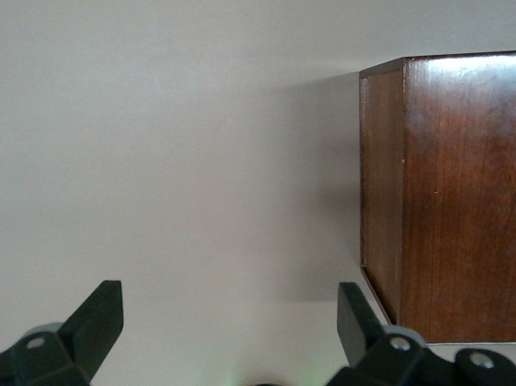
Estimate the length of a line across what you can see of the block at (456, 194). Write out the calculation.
True span ~ 33.7 cm
Opposite edges: (456, 55), (456, 342)
Span in the image = 342 - 55 = 287 px
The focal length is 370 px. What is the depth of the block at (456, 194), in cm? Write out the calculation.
Distance = focal length * true span / span in the image = 370 * 33.7 / 287 = 43.4 cm
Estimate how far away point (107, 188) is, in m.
0.66
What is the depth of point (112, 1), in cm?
60.3
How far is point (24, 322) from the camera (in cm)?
71.0
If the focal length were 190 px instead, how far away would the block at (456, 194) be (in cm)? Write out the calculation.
Distance = focal length * true span / span in the image = 190 * 33.7 / 287 = 22.3 cm
